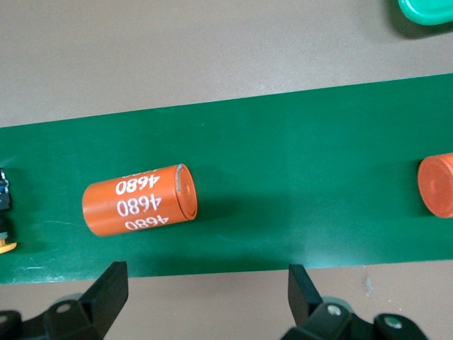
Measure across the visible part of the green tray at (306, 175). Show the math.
True span ≈ 35.2 cm
Edges: (12, 194), (416, 168)
Span in the image = √((416 - 12)² + (194 - 168)²) = 405 px
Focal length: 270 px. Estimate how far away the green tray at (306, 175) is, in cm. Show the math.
Distance = focal length · true span / span in the image = 270 · 35.2 / 405 = 23.5 cm
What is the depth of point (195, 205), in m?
0.227
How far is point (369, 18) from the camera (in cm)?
27.6
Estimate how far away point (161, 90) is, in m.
0.306
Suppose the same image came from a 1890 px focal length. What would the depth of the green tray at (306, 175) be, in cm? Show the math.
Distance = focal length · true span / span in the image = 1890 · 35.2 / 405 = 164.3 cm
